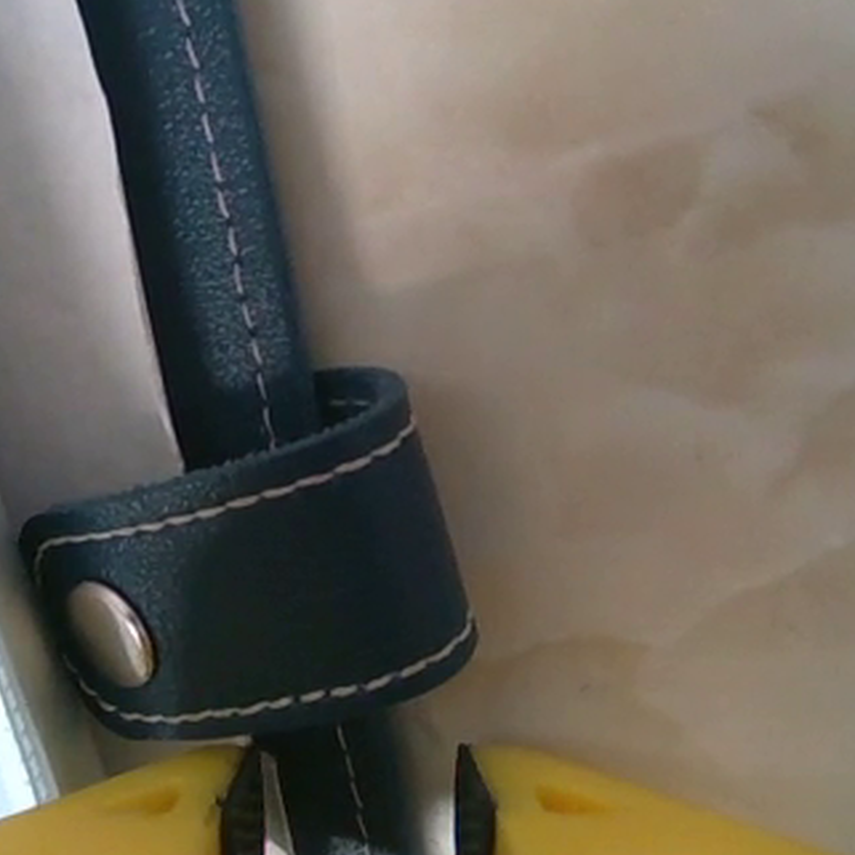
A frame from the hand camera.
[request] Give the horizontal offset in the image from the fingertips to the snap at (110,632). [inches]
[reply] left 0.8 inches
